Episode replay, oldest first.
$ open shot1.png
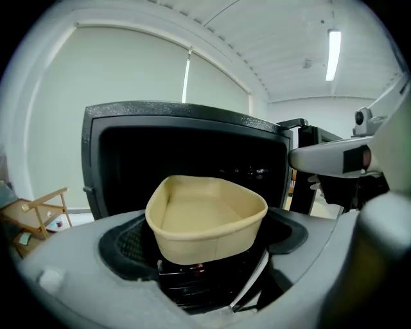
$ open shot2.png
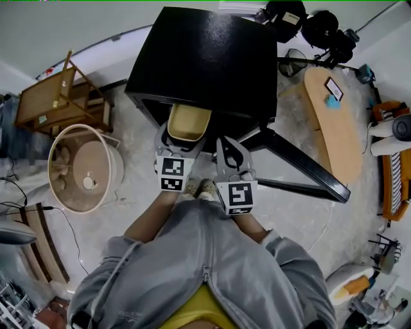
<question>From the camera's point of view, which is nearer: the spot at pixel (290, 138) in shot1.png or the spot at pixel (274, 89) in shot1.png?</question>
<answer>the spot at pixel (290, 138) in shot1.png</answer>
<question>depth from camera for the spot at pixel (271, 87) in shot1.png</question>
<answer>around 2.00 m</answer>
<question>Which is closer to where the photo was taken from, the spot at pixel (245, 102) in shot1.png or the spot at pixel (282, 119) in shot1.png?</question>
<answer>the spot at pixel (245, 102) in shot1.png</answer>
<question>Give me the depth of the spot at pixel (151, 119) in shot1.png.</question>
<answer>around 0.10 m</answer>
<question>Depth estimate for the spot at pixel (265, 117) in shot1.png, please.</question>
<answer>around 2.33 m</answer>
